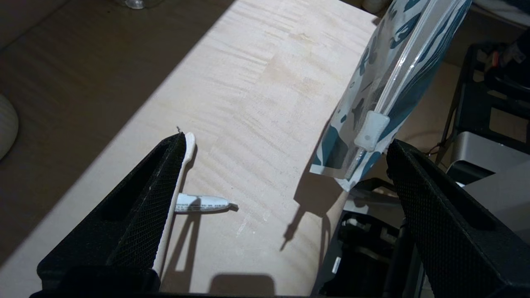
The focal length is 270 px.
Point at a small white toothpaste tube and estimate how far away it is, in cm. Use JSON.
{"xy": [190, 203], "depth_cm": 20.3}
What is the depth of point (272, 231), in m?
0.214
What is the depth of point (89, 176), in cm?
21.6
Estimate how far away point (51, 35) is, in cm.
27.1
